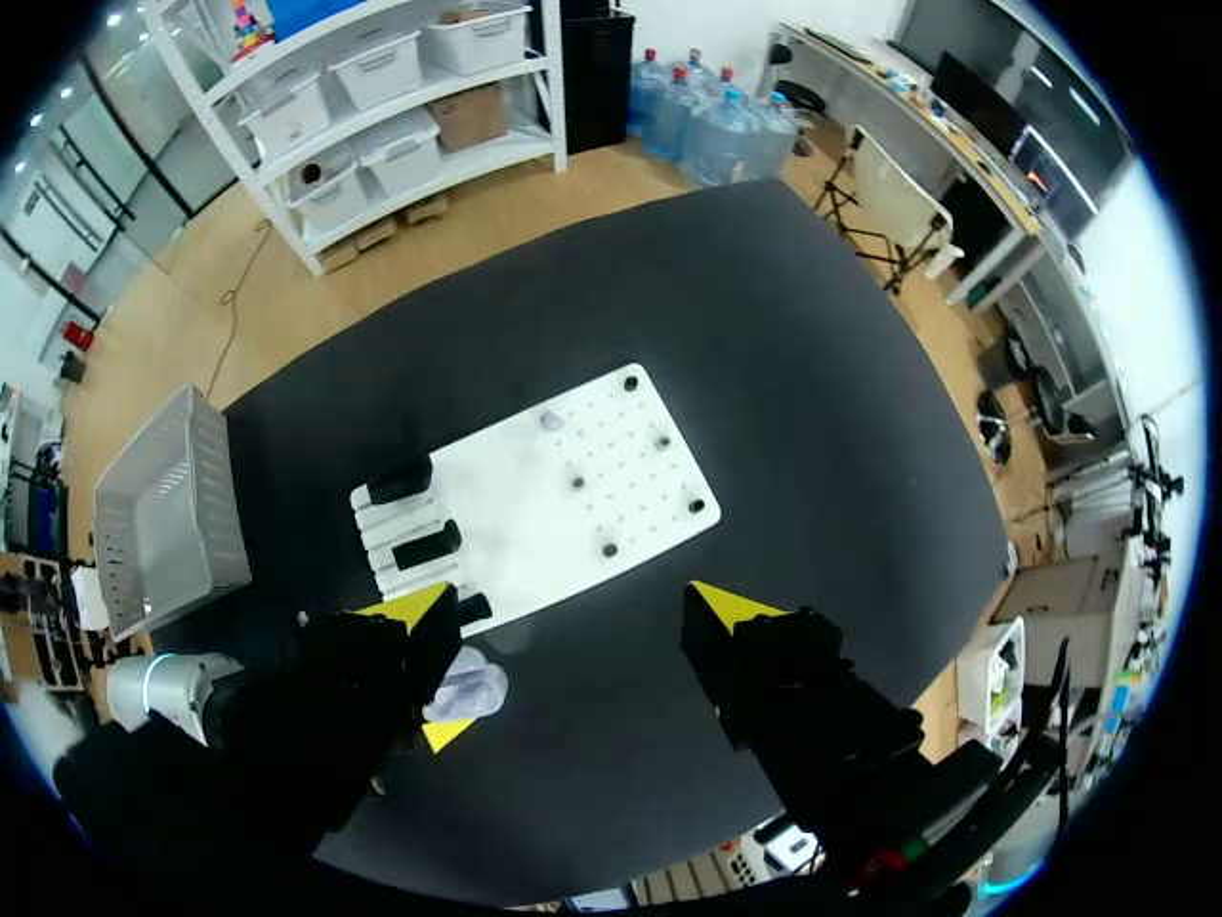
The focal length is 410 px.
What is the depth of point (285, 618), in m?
0.296
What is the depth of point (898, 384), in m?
0.368
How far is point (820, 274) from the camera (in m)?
0.408
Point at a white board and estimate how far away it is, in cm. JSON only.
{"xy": [566, 495], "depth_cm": 32.9}
